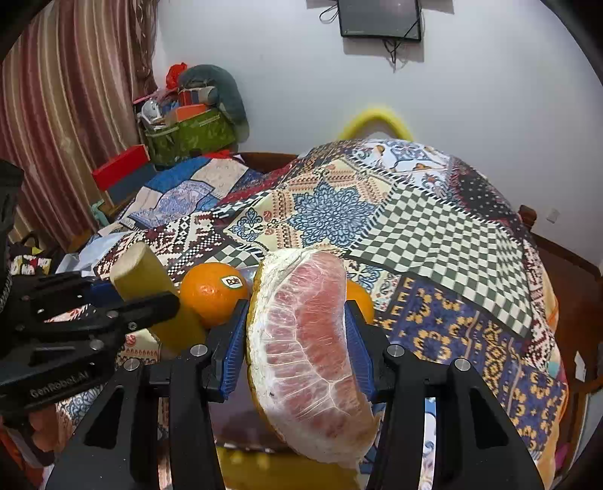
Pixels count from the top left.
how far away is the stickered orange seen at <212, 297> from the camera in this shot
a: 19 centimetres b: 9 centimetres c: 4 centimetres
Answer:
a: 19 centimetres
Estimate the distance from the camera to the wrapped pomelo wedge seen at <305, 339>.
a: 10 centimetres b: 17 centimetres c: 3 centimetres d: 6 centimetres
Answer:
a: 10 centimetres
Judging from the image, how far is the spot at <324, 142> from the wrapped pomelo wedge seen at <305, 339>?
a: 70 centimetres b: 35 centimetres c: 140 centimetres d: 18 centimetres
Answer:
c: 140 centimetres
What's the z-distance of the spot at <117, 118> from the camera?
a: 229 centimetres b: 23 centimetres c: 107 centimetres d: 50 centimetres
Answer:
c: 107 centimetres
From this vantage point, how far off is the spot at <412, 166>?
a: 24 centimetres b: 37 centimetres
Answer:
b: 37 centimetres
Is the spot at <431, 245> farther from the camera than the spot at <109, 285>?
a: No b: Yes
Answer:
b: Yes
